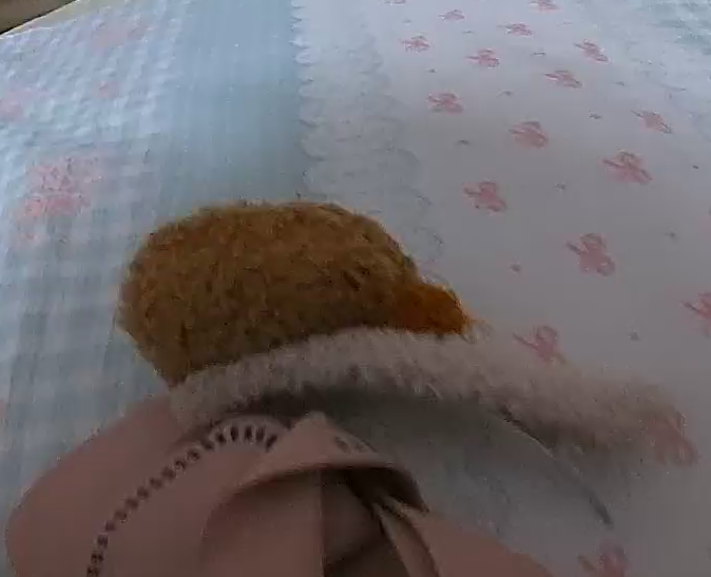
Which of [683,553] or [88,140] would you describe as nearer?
[683,553]

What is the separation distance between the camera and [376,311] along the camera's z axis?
0.137m

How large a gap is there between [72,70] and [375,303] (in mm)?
330

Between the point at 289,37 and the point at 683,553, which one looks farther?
the point at 289,37

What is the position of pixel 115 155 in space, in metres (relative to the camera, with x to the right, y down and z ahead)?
(-0.106, -0.063, 0.274)

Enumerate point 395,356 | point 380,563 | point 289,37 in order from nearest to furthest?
point 380,563 → point 395,356 → point 289,37

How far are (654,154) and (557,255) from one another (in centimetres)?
6.5

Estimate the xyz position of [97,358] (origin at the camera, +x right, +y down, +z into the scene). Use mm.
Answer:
(-80, 19, 191)

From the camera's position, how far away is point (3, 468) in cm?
16.9

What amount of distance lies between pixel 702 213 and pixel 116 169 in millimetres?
226

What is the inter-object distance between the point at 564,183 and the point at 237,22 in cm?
23.7

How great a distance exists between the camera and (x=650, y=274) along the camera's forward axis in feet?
0.558

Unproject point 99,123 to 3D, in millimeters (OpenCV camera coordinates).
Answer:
(-126, -88, 303)

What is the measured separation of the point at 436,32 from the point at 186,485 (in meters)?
0.248

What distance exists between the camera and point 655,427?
0.139 metres

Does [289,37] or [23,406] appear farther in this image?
[289,37]

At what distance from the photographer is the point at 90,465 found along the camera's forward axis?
0.144 metres

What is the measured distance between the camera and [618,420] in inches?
5.01

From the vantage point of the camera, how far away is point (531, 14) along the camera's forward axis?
29.8cm

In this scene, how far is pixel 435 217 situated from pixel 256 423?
0.095 m

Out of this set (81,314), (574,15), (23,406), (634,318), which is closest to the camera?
(634,318)

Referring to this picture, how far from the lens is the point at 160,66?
1.095 ft

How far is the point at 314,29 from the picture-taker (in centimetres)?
32.5
